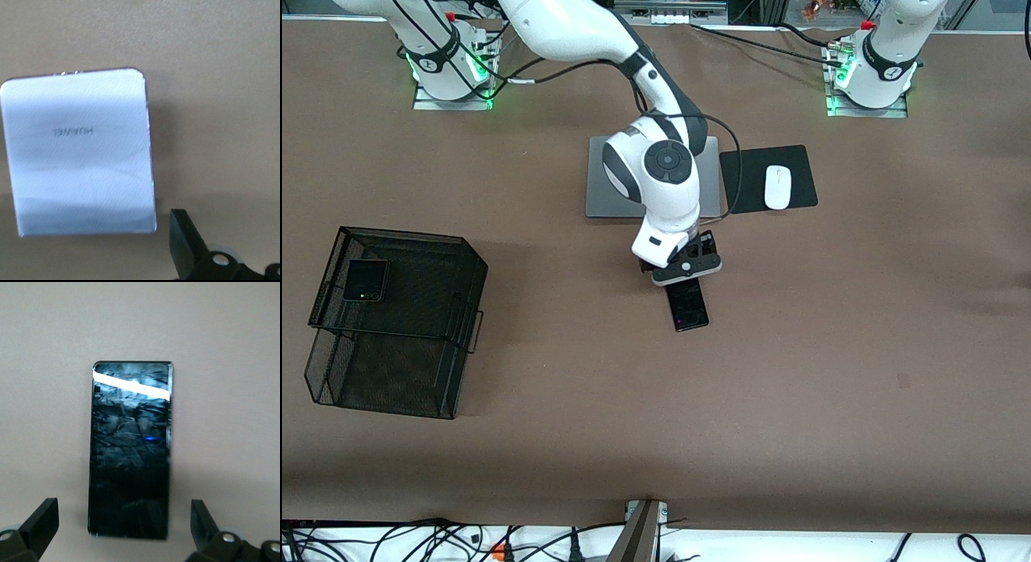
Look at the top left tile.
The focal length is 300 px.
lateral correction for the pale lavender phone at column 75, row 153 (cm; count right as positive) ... -0.2
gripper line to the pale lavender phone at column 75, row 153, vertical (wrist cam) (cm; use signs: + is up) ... +3.8
